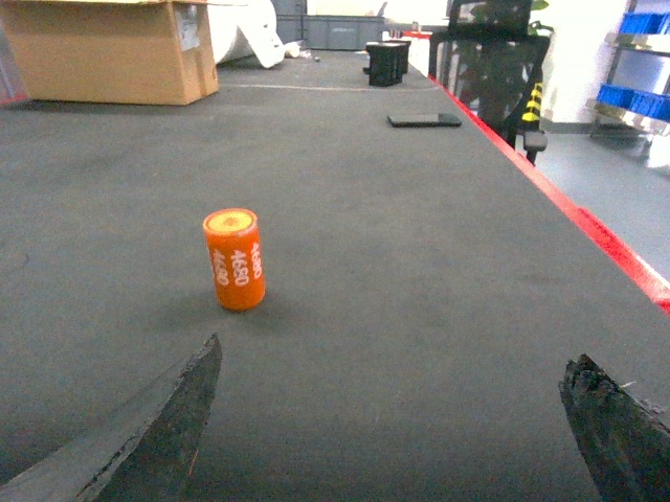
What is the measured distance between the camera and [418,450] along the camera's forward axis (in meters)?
0.276

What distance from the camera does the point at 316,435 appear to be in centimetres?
28.2

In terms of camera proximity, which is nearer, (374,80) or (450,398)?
(450,398)

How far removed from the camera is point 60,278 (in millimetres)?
419

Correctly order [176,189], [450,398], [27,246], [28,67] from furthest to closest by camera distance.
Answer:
[28,67] → [176,189] → [27,246] → [450,398]

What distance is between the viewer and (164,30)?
1.047 meters

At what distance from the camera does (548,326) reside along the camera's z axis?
14.61 inches

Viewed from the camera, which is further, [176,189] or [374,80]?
[374,80]

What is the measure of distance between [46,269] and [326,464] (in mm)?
359

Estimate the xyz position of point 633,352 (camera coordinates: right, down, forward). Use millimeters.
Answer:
(241, 77, 348)

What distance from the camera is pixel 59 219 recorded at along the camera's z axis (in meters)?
0.534

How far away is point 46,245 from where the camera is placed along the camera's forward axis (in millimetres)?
475

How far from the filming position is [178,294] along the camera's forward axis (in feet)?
1.308

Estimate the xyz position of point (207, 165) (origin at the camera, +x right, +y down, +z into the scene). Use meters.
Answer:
(-0.235, -0.165, 0.731)

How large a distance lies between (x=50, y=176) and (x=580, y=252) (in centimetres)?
78.2

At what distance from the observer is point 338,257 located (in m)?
0.464

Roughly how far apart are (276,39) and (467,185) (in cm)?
169.7

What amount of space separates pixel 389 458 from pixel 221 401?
4.86 inches

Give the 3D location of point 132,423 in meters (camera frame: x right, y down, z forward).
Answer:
(-0.036, 0.028, 0.072)

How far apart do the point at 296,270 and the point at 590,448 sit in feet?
1.193

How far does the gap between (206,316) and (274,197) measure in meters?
0.281

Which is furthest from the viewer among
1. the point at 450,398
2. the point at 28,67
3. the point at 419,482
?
the point at 28,67

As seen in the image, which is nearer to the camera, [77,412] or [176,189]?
[77,412]
